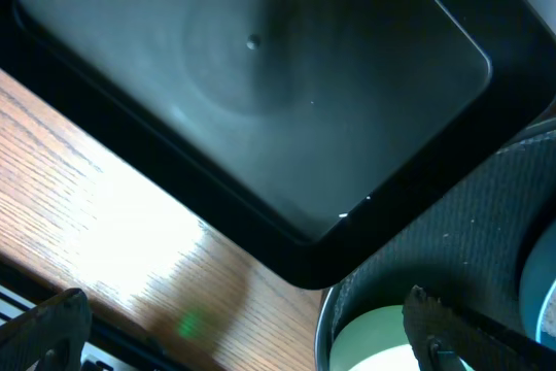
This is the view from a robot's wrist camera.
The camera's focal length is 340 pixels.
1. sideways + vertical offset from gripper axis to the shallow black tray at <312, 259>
4.7 cm right, 8.0 cm down
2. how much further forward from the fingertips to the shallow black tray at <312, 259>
about 12.2 cm
